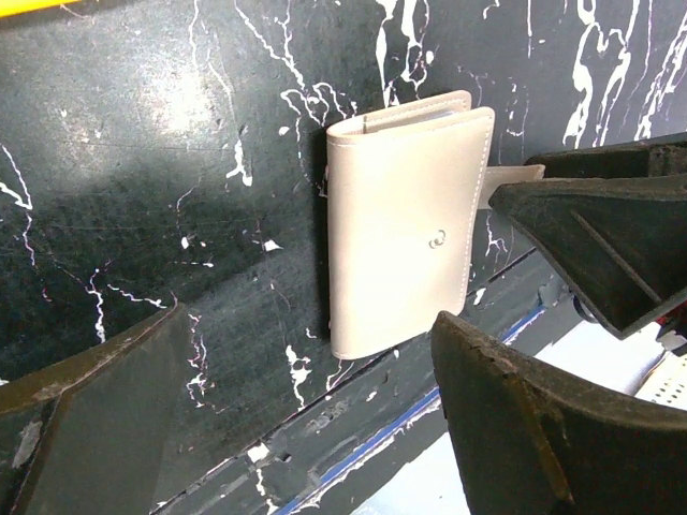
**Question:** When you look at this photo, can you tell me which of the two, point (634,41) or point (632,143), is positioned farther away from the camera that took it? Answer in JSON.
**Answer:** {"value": "point (634,41)"}

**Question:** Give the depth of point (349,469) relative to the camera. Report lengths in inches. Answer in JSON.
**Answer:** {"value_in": 11.2}

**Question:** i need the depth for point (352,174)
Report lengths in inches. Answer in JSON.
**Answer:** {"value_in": 6.6}

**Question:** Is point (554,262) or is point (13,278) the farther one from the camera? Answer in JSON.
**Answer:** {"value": "point (554,262)"}

